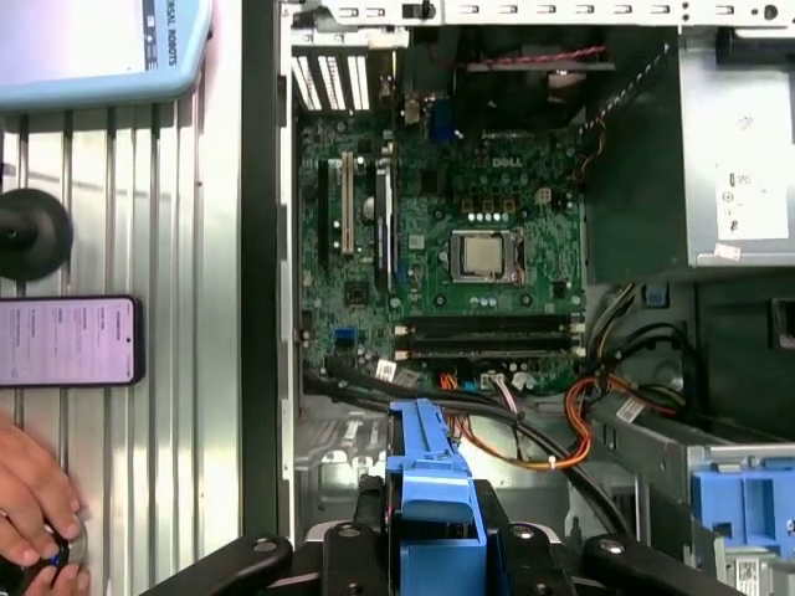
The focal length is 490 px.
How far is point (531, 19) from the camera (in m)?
0.276
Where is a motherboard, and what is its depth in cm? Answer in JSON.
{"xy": [442, 257], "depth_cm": 42.0}
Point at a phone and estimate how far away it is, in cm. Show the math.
Pixel: (70, 340)
Endpoints: (72, 297), (72, 386)
Size in the image = 386 − 297 = 89 px
Real size ≈ 7.7 cm
Depth = focal length × real size ÷ size in the image = 490 × 7.7 ÷ 89 = 42.4 cm
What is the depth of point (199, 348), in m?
0.435
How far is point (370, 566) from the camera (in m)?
0.095
